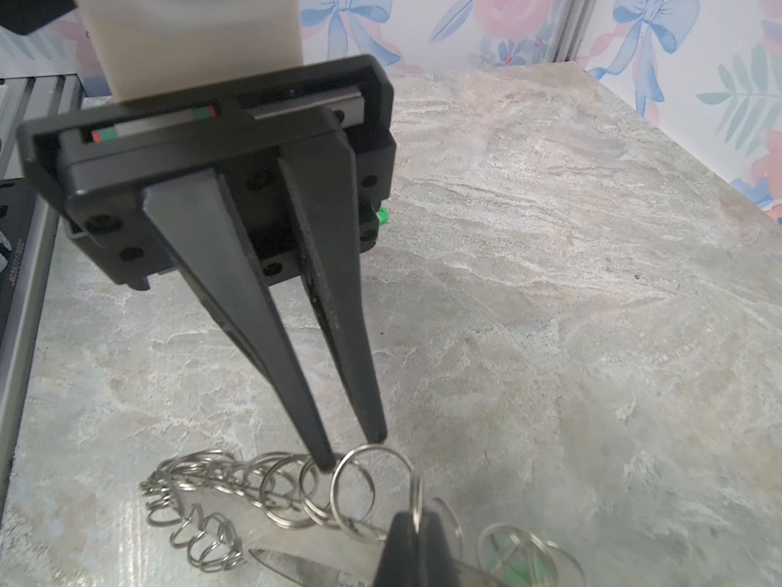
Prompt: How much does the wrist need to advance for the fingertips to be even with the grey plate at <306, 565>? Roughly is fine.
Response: 3 in

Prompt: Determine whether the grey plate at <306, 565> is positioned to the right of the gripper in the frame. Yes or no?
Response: no

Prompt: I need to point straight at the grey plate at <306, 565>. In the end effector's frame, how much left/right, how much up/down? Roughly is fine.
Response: left 2 in, then down 5 in

